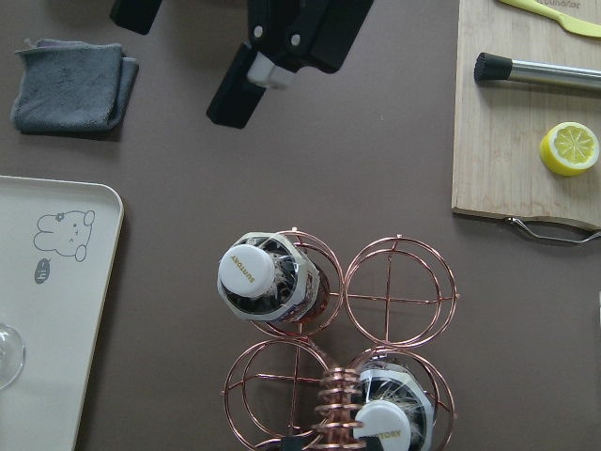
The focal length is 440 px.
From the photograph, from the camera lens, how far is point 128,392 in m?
0.448

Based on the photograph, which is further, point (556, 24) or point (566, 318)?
point (556, 24)

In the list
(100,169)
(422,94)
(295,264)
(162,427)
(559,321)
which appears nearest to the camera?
(295,264)

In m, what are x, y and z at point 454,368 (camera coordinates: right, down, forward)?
(0.162, 0.148, 0.458)

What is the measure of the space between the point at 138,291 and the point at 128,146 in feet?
0.581

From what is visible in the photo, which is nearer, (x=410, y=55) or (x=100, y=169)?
(x=100, y=169)

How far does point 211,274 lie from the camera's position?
0.483 meters

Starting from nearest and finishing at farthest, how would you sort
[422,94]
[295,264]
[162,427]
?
1. [295,264]
2. [162,427]
3. [422,94]

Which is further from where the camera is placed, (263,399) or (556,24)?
(556,24)

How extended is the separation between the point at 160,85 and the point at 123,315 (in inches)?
11.13

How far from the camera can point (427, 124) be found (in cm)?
53.7

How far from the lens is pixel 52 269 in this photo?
48.1 centimetres

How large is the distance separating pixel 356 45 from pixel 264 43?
0.429 metres

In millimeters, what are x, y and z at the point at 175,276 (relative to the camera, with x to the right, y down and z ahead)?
(-139, 54, 481)

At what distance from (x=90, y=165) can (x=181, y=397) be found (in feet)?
0.940

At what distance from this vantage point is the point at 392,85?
55.1cm

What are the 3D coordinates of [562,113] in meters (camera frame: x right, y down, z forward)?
(0.319, -0.140, 0.531)

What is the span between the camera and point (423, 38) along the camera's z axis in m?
0.571

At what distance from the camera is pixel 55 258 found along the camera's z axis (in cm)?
48.4

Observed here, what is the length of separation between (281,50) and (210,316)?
34.8 centimetres

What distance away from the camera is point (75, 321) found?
1.526 ft

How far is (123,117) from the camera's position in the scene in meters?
0.534

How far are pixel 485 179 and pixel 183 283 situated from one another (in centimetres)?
36.3
